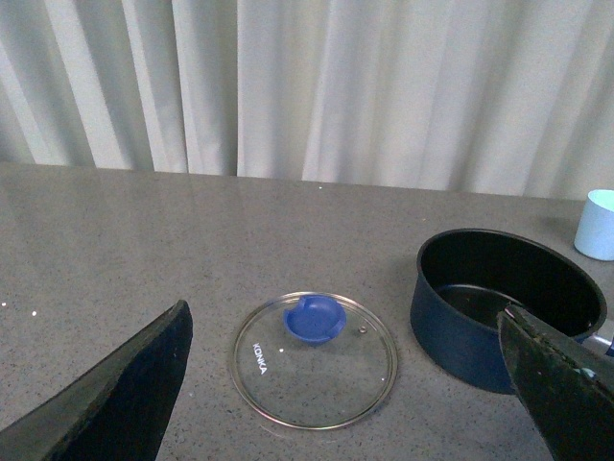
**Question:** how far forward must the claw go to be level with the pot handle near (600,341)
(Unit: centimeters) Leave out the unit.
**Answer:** 16.1

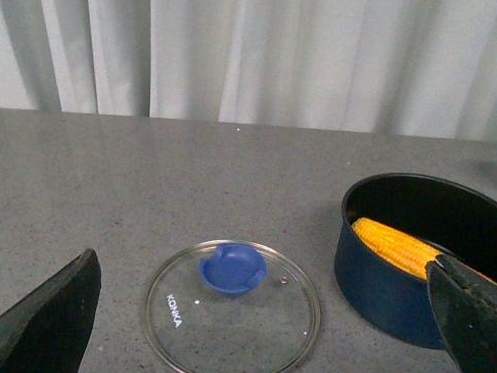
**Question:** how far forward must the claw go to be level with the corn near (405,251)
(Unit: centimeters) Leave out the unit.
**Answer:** 20.9

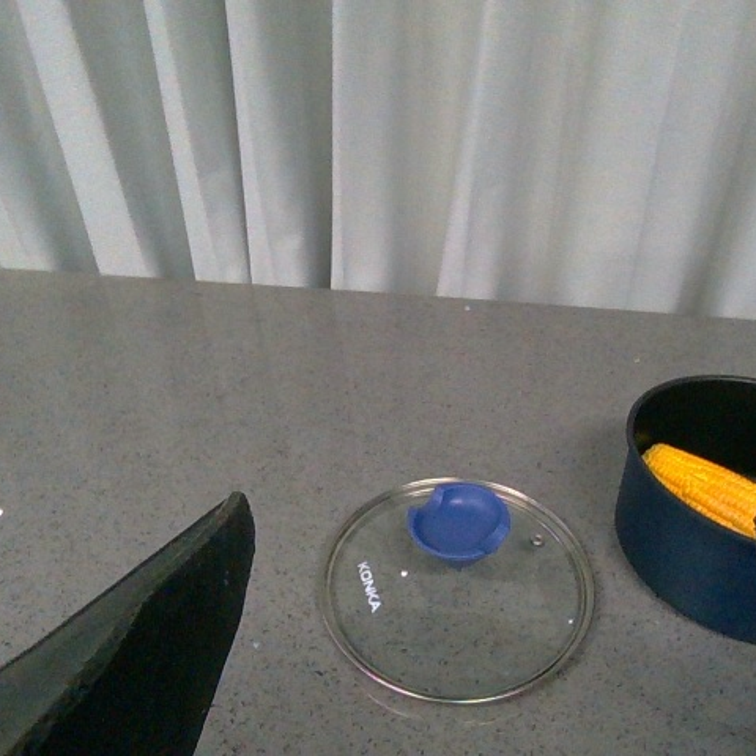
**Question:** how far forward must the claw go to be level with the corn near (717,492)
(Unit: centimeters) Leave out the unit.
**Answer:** 21.4

